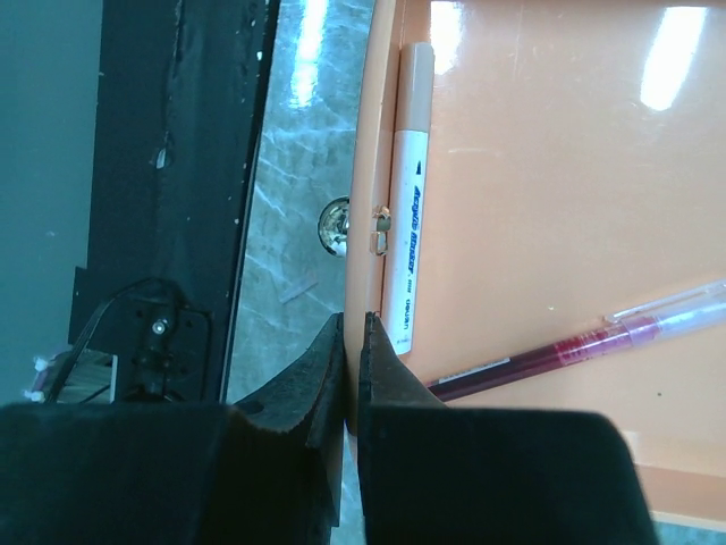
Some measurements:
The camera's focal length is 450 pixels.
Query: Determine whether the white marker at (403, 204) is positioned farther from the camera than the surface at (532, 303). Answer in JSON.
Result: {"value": false}
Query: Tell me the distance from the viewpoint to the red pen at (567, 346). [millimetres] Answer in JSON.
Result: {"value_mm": 175}
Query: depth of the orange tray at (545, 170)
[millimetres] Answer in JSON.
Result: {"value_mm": 166}
